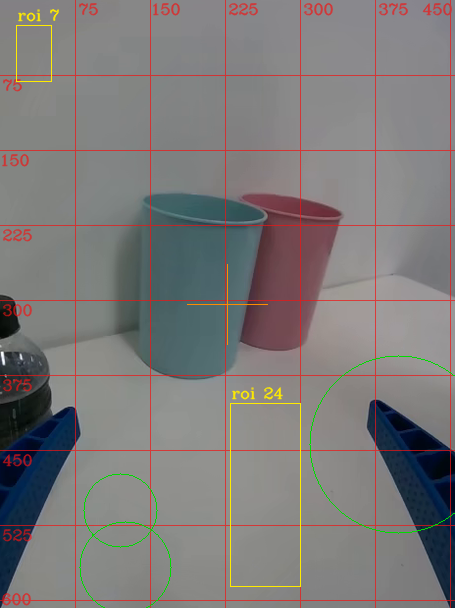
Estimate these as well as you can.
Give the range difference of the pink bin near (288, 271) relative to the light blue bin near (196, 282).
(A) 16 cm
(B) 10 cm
B

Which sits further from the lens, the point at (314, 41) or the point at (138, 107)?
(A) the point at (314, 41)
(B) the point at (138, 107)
A

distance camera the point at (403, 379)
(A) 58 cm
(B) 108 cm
A

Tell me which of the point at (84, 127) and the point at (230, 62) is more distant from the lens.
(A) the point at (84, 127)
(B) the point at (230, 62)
B

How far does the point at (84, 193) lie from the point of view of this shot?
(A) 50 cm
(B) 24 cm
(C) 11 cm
A

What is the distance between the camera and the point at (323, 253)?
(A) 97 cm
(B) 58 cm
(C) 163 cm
B

